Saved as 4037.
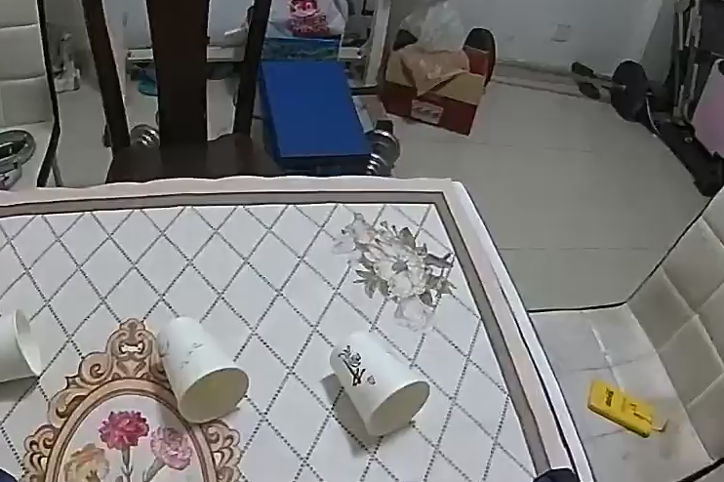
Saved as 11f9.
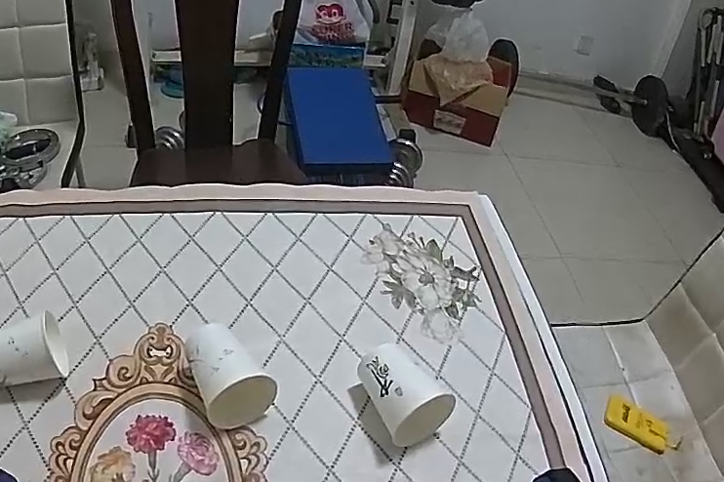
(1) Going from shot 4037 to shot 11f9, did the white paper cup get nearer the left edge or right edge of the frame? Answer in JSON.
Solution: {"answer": "right edge"}
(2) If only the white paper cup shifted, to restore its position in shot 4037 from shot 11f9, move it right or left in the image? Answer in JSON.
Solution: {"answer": "left"}
